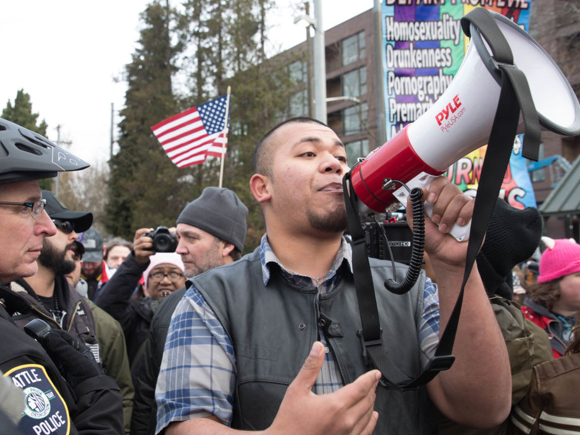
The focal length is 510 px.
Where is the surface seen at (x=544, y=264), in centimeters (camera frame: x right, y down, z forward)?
(199, 36, 409)

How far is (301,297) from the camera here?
2.01m

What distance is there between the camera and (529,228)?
249cm

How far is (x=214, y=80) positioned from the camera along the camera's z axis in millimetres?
20610

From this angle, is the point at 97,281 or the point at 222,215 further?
the point at 97,281

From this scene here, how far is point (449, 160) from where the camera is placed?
5.78 feet

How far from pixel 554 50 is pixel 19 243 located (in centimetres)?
2030

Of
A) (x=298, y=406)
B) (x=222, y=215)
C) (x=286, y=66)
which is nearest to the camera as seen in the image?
(x=298, y=406)

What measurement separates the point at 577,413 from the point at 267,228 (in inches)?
54.9

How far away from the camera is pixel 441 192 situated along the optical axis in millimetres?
1776

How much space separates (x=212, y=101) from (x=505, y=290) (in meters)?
7.36

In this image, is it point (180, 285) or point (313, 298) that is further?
point (180, 285)

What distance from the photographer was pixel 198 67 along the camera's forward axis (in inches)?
828

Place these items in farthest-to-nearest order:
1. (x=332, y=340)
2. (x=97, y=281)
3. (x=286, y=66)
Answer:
1. (x=286, y=66)
2. (x=97, y=281)
3. (x=332, y=340)

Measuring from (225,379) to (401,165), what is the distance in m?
0.97

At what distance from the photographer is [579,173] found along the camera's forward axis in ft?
37.6

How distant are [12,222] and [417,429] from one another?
1620 millimetres

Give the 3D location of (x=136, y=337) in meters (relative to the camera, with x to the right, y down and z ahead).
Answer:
(-1.33, 1.04, 4.44)

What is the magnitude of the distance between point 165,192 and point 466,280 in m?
21.1

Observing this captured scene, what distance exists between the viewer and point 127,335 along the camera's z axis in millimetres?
4454

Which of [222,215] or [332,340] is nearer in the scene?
[332,340]

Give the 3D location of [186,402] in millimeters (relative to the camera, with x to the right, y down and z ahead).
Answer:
(-352, 631, 1746)

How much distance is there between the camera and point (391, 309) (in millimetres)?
2026
